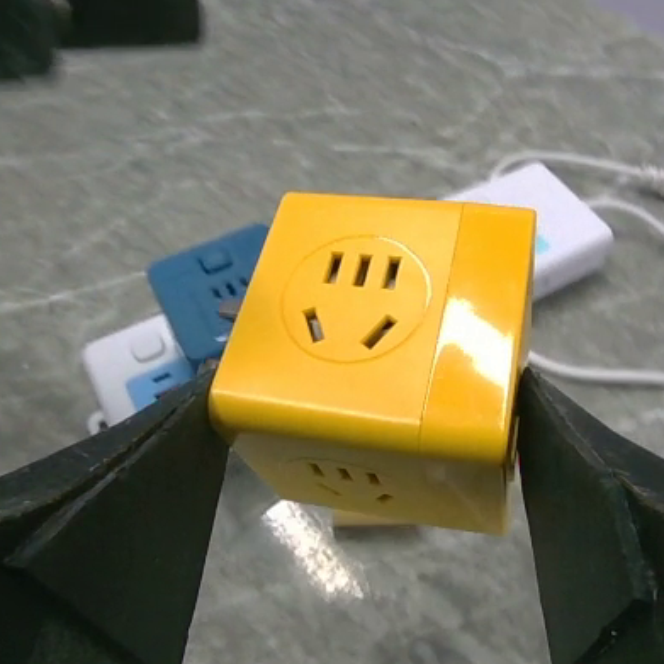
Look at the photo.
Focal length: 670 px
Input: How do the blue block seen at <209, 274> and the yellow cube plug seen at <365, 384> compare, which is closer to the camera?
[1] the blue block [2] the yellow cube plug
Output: [2] the yellow cube plug
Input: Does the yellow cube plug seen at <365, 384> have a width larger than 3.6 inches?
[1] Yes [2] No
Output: [2] No
